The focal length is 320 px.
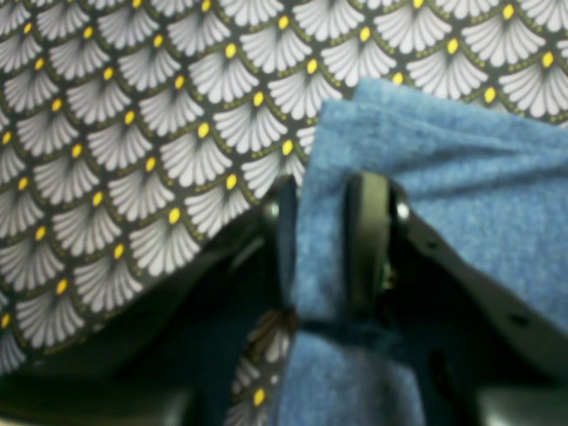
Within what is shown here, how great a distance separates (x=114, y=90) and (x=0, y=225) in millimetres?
82

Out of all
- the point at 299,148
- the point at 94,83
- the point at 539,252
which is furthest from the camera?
the point at 94,83

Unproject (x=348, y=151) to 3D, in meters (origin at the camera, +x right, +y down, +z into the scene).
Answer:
(0.026, -0.024, 0.123)

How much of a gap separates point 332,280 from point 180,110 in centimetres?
10.6

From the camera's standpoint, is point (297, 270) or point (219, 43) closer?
point (297, 270)

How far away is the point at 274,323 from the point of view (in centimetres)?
12.4

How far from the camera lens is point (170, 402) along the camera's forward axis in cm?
4.1

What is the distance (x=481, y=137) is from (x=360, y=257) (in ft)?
0.22

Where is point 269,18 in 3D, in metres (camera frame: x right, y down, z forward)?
(-0.006, -0.094, 0.157)

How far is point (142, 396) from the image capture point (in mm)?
42

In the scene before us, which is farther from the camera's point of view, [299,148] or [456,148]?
[299,148]

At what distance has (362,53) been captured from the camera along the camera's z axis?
0.14 m

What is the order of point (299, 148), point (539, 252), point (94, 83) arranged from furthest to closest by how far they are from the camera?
1. point (94, 83)
2. point (299, 148)
3. point (539, 252)

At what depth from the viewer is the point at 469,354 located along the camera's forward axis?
0.203ft

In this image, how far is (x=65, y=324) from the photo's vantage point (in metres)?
0.15

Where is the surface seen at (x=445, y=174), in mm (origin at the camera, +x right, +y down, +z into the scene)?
(60, -15, 113)

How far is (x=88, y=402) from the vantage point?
0.04m

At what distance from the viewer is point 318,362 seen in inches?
4.43

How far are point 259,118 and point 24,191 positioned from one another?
0.384 feet

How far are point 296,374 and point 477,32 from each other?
161mm

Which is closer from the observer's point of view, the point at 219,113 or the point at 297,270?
the point at 297,270

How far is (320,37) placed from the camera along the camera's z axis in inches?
5.87

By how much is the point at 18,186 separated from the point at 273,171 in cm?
12.4
